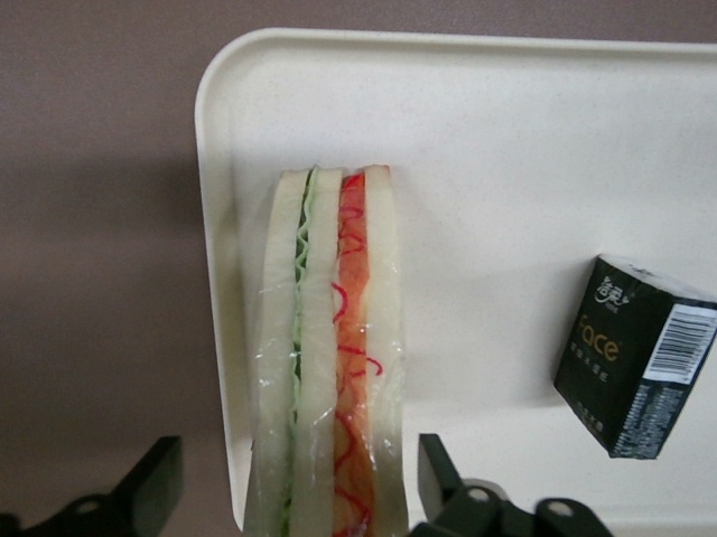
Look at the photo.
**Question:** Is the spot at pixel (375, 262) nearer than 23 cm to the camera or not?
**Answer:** yes

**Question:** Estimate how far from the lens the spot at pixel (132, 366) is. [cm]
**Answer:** about 21.6 cm

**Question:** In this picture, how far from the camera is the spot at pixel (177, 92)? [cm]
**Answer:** about 17.8 cm

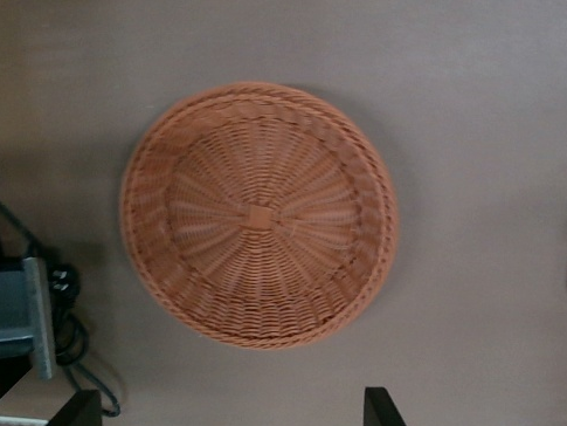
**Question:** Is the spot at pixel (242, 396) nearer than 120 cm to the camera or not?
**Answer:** yes

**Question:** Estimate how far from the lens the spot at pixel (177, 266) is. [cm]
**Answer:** about 53.4 cm

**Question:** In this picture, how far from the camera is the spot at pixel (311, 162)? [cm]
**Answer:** about 48.8 cm

